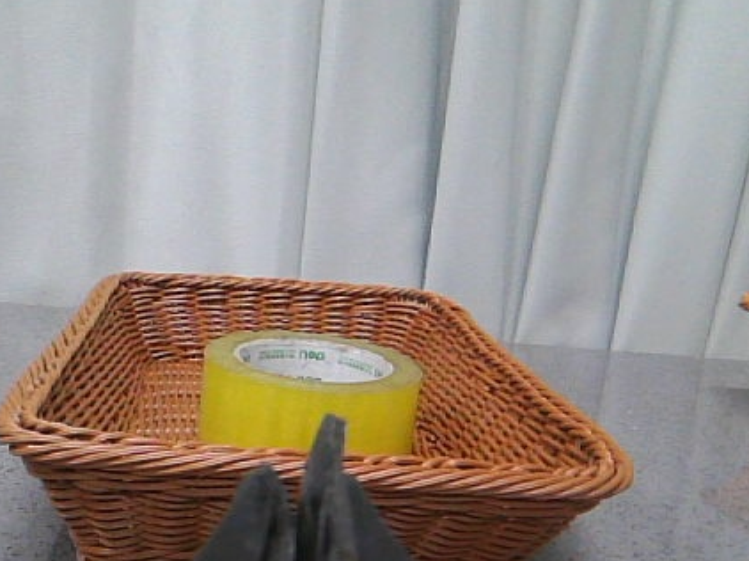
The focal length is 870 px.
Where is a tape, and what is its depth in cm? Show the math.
Pixel: (311, 387)
Edge pixels: (202, 385), (418, 399)
Span in pixels = √((418 - 202)² + (399 - 385)²) = 216 px
True span ≈ 10.5 cm
Depth = focal length × true span / span in pixels = 870 × 10.5 / 216 = 42.3 cm
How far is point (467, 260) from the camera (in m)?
0.796
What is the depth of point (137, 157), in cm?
75.6
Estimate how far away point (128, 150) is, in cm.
75.5
